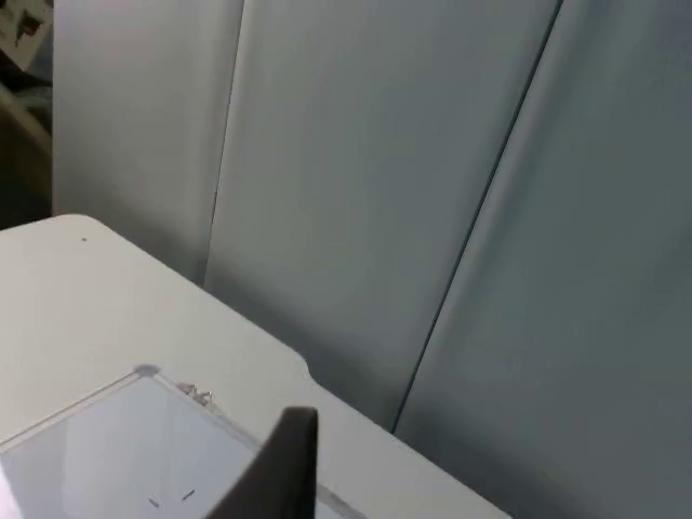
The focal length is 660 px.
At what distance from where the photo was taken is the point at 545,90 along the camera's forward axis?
64.2cm

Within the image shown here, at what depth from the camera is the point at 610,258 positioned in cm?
66.0

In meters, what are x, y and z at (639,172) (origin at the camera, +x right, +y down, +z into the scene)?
(0.273, -0.099, 0.617)

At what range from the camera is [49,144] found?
1.702 meters

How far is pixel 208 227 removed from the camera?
100.8cm

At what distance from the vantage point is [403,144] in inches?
29.76

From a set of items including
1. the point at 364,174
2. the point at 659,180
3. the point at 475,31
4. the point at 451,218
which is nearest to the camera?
the point at 659,180

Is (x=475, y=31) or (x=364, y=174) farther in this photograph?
(x=364, y=174)

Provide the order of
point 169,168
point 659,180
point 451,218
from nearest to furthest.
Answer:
point 659,180 → point 451,218 → point 169,168

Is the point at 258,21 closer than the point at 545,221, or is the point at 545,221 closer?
the point at 545,221

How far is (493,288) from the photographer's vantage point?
0.746 meters

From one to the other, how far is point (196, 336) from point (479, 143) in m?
0.454

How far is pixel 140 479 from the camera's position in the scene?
674 millimetres

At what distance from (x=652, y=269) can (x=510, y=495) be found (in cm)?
34.6

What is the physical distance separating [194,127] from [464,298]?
0.468 m

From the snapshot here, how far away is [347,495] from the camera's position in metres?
0.730

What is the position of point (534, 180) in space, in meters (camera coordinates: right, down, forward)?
(0.194, -0.101, 0.678)

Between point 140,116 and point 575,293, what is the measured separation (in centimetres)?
69.2

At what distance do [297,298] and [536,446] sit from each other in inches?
14.76

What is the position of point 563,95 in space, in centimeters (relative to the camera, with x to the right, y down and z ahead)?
(20.8, -17.5, 63.3)

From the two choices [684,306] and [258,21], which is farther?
[258,21]

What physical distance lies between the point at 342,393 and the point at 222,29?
518 millimetres

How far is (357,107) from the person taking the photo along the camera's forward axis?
2.550 feet
